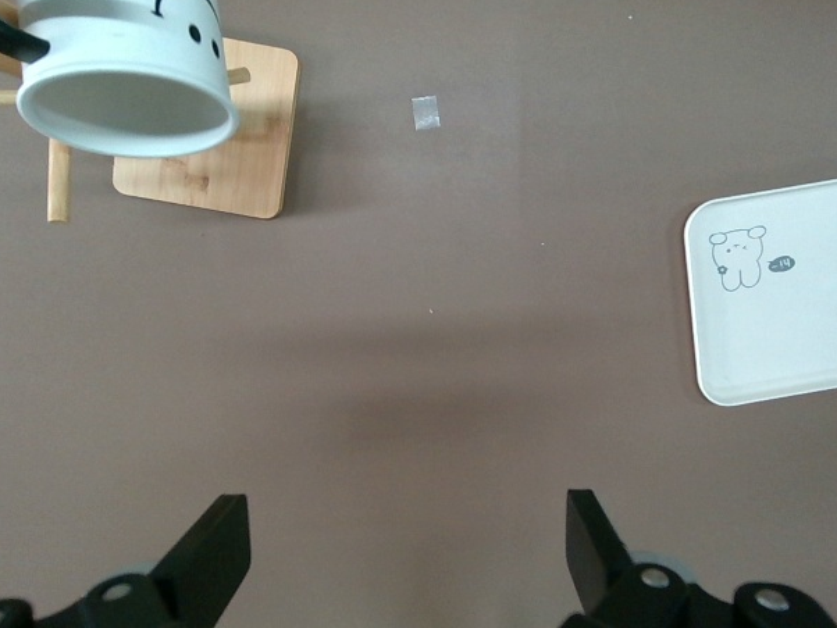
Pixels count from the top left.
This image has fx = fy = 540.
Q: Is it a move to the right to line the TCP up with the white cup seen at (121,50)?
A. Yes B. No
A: B
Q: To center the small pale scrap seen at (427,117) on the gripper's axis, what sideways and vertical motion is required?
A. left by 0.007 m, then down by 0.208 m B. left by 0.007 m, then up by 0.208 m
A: B
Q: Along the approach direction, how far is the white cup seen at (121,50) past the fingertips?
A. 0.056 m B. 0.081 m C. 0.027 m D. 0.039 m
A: B
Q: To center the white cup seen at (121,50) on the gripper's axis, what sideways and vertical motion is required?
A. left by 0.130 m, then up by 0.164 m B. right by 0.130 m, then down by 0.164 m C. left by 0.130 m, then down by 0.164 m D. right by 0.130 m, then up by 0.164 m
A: A
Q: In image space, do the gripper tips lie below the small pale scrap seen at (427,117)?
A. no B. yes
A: B
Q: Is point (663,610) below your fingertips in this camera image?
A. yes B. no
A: A
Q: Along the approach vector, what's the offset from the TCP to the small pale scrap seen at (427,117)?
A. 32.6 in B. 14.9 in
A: B
